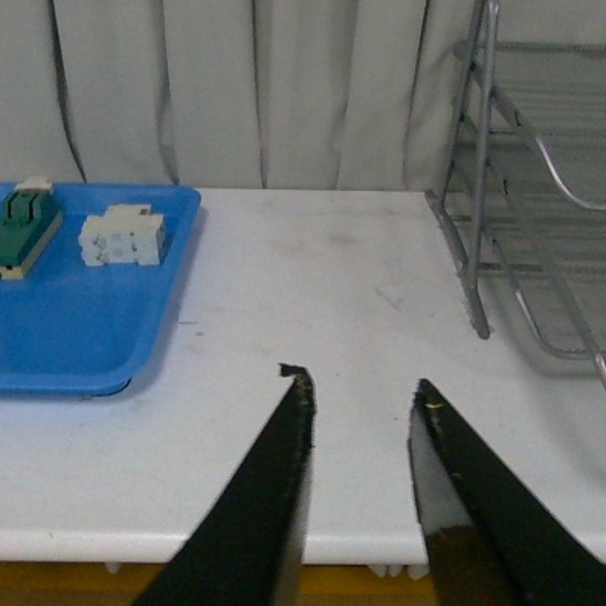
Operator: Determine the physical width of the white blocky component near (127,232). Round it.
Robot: 8 centimetres
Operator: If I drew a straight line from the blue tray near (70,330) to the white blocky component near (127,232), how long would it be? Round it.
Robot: 12 centimetres
